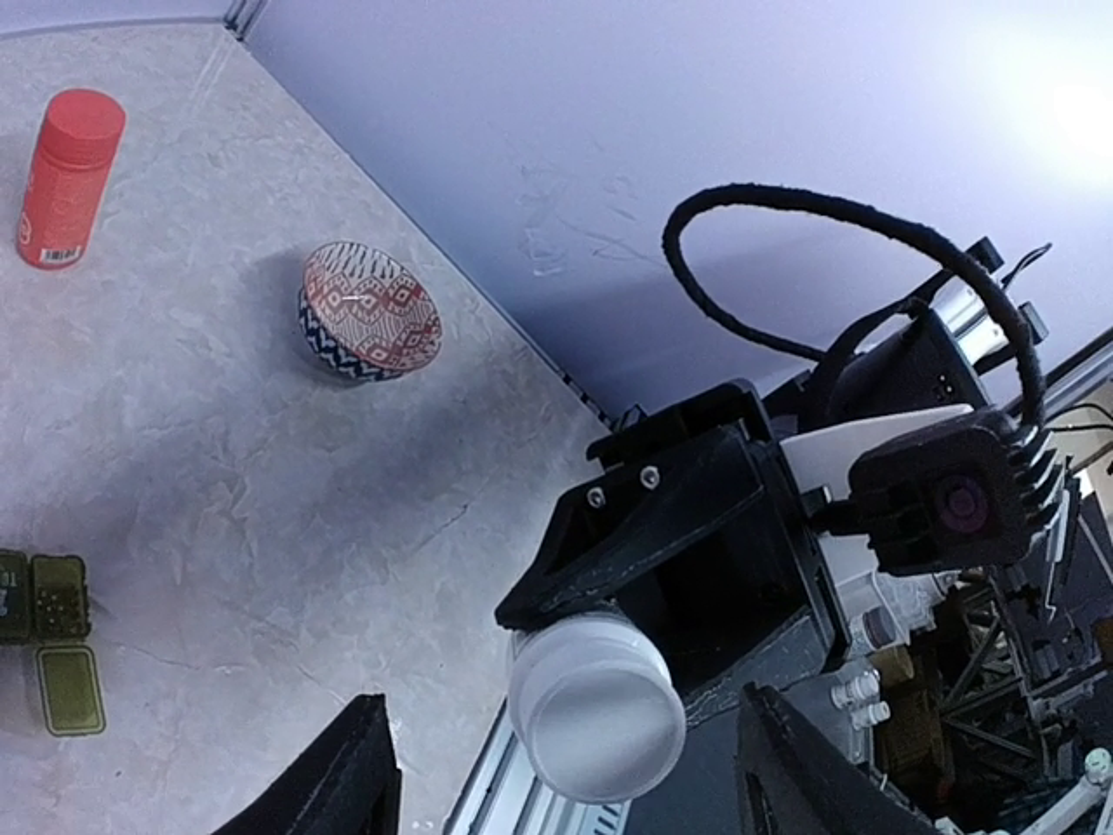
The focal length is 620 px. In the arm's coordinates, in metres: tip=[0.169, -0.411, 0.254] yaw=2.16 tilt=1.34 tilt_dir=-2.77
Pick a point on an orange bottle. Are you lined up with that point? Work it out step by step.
Orange bottle: pixel (82, 122)
Going straight down, the gripper lands at: (560, 724)
Error right in the image ≈ -0.228 m
Error up in the image ≈ 0.255 m
Image right, in the arm's axes = (cos(yaw), sin(yaw)) = (cos(2.16), sin(2.16)) = (-0.556, 0.831)
Image up, in the arm's axes = (-sin(yaw), cos(yaw)) = (-0.831, -0.556)
Move = error right · image right + error up · image up = -0.228 · (-0.556, 0.831) + 0.255 · (-0.831, -0.556) = (-0.085, -0.331) m
Target = tip + move = (0.169, -0.411) + (-0.085, -0.331) = (0.084, -0.742) m
Distance to move = √((-0.085)² + (-0.331)²) = 0.342 m
Lined up (within 0.02 m)? 0.342 ≥ 0.02, so no
